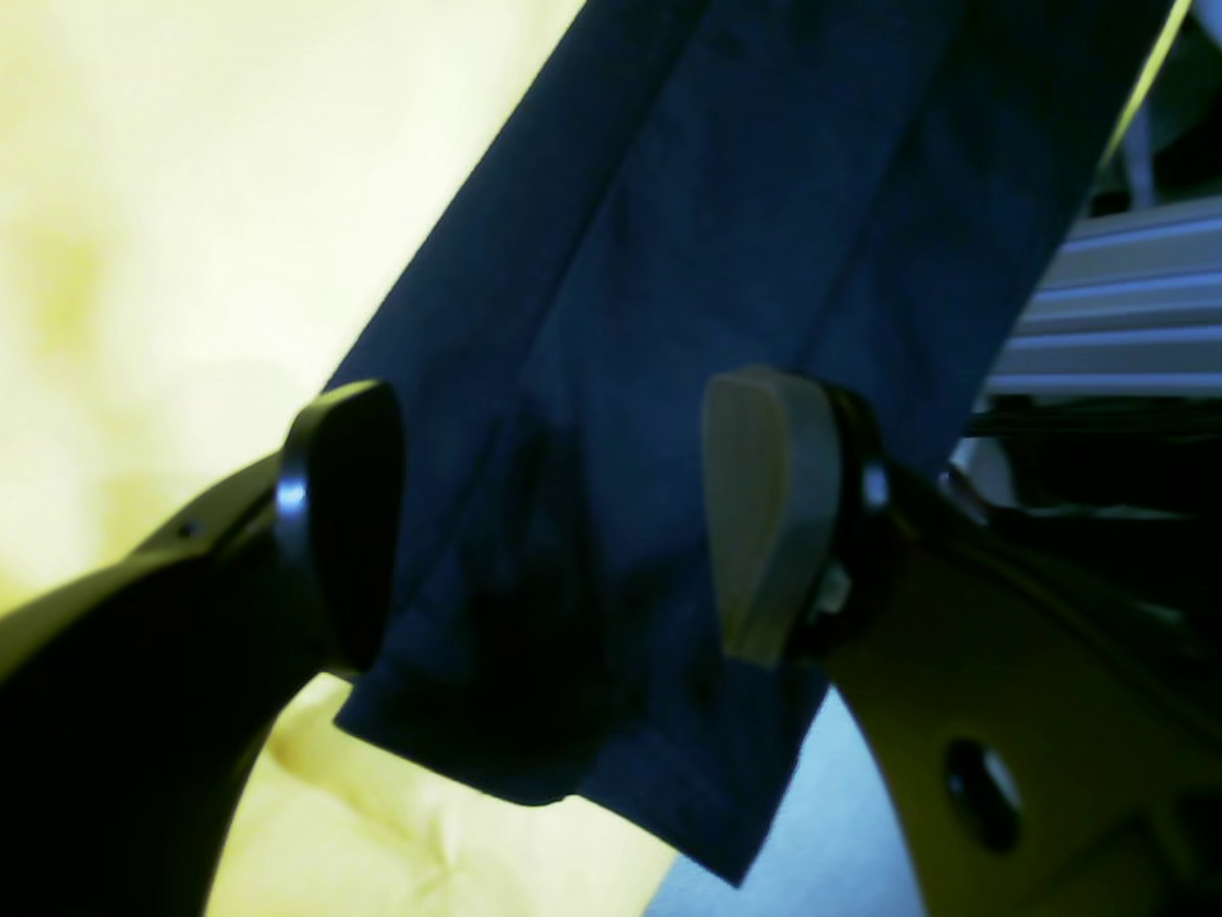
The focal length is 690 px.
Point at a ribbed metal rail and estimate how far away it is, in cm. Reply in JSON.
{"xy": [1204, 293], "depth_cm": 26.9}
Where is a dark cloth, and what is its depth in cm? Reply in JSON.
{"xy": [760, 228], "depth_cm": 20.5}
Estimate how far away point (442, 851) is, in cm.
19.8
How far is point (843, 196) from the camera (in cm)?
21.6
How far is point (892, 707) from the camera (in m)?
0.082
